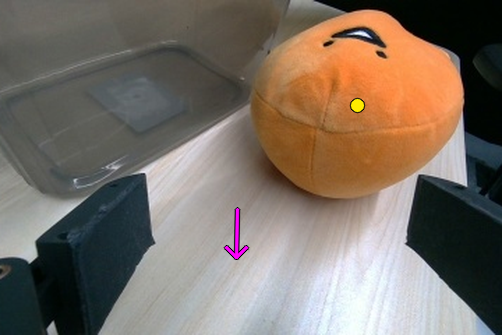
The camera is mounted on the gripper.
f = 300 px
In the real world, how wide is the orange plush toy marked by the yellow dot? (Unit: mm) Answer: around 120 mm
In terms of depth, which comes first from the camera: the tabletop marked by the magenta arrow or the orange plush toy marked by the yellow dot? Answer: the orange plush toy
